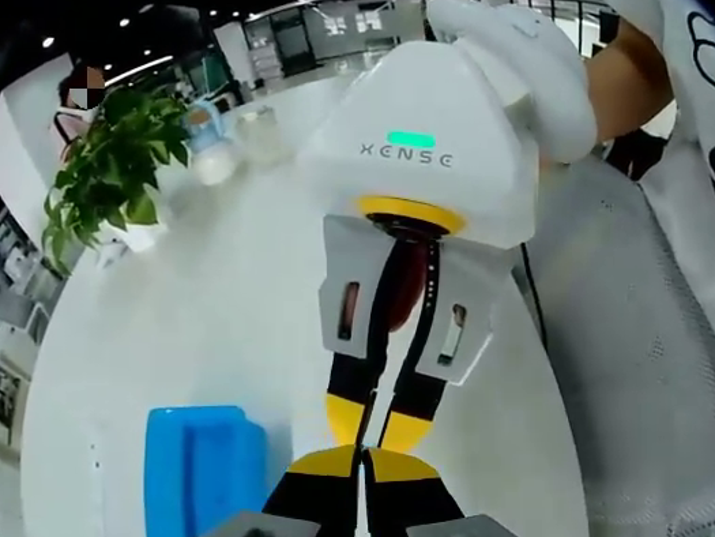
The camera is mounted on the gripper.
depth at the spot at (226, 232) (centimetres) = 46
the spot at (523, 209) camera range (centimetres) = 7
farther from viewpoint the spot at (398, 368) vs the spot at (367, 228) = spot at (398, 368)
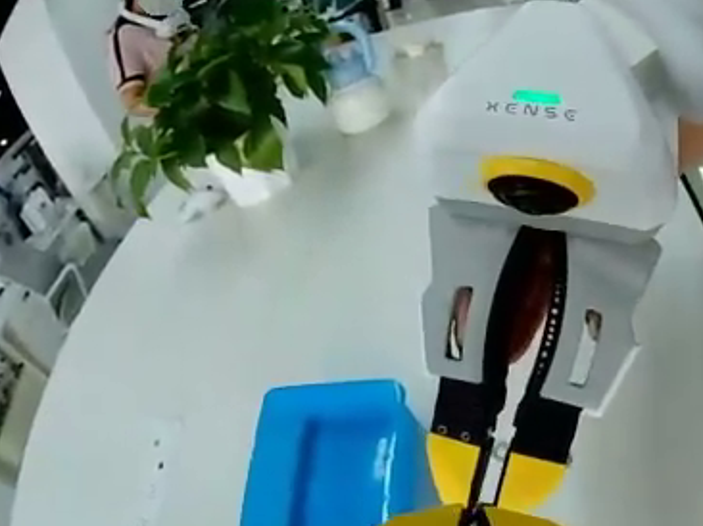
depth at the spot at (342, 321) (centimetres) = 42
the spot at (339, 187) camera range (centimetres) = 61
farther from viewpoint the spot at (465, 25) vs the spot at (183, 490) = spot at (465, 25)
